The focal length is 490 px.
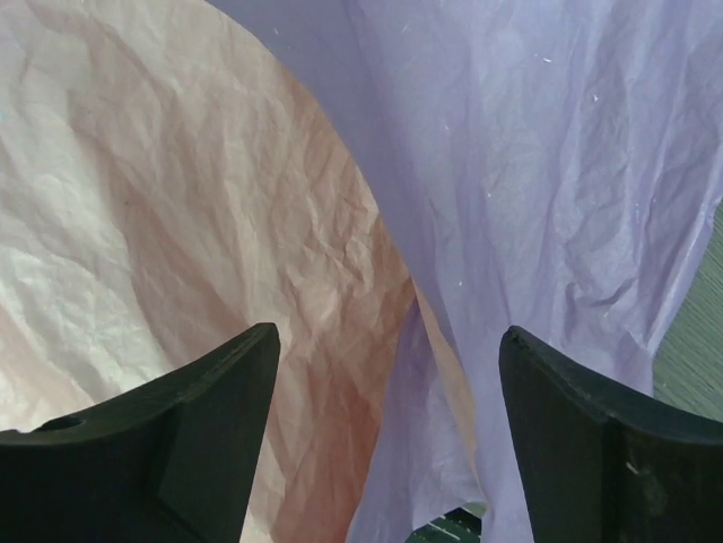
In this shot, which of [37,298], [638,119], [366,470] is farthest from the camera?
[366,470]

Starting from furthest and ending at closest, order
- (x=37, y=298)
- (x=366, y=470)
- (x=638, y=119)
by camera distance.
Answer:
(x=366, y=470)
(x=638, y=119)
(x=37, y=298)

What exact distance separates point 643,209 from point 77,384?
0.231 m

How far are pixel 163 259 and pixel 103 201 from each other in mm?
28

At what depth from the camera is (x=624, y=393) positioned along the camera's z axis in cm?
8.8

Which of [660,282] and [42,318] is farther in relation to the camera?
[660,282]

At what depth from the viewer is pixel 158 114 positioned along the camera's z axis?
19.7cm

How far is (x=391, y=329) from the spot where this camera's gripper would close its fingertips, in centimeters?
9.9

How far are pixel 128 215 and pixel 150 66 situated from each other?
62 millimetres

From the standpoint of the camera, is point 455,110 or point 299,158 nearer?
point 455,110

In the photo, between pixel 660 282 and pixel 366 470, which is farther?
pixel 366 470

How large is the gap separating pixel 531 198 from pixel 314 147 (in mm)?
98

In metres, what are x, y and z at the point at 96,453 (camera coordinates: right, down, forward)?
(-0.033, 0.023, 0.063)

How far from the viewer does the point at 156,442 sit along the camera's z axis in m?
0.078

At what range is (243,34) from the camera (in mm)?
203

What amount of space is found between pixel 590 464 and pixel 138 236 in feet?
0.541

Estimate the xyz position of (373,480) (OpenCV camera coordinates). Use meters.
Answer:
(0.007, 0.111, 0.258)

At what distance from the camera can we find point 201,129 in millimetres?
206

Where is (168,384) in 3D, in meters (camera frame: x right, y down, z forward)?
(-0.038, 0.022, 0.099)

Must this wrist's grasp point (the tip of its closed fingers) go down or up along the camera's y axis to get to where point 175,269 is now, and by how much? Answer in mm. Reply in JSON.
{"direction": "up", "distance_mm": 21}

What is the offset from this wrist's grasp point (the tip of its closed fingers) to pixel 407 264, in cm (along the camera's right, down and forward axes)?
(1.3, -2.3, 6.5)

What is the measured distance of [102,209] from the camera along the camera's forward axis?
0.584 ft

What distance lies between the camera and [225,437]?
108 mm

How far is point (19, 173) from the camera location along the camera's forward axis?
0.171 meters

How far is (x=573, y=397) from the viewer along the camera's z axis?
3.45 inches

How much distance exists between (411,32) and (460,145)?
47mm

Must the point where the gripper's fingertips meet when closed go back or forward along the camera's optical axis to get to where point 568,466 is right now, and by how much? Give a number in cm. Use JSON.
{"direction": "back", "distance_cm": 5.9}
